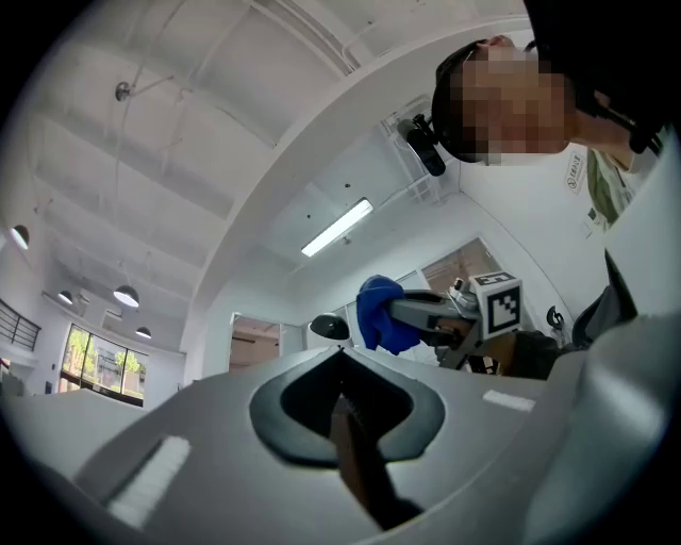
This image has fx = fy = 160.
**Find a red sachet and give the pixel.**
I don't see any red sachet in this image.

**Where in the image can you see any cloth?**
x=380, y=313

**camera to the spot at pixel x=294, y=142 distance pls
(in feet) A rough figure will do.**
~2 ft

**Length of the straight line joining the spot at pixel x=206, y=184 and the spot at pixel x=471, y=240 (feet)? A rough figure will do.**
~13 ft

